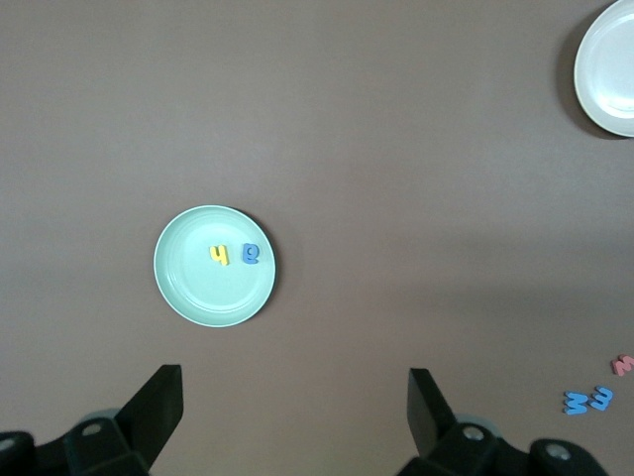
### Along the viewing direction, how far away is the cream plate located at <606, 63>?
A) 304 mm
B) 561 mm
B

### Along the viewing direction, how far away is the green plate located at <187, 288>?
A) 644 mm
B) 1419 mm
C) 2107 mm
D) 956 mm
A

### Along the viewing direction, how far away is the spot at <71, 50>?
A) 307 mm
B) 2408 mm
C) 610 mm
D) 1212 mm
C

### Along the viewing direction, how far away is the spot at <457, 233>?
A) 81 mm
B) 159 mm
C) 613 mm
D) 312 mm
C

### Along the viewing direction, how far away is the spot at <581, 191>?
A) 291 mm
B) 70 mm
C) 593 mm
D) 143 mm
C

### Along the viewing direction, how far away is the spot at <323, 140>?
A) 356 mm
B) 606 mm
B

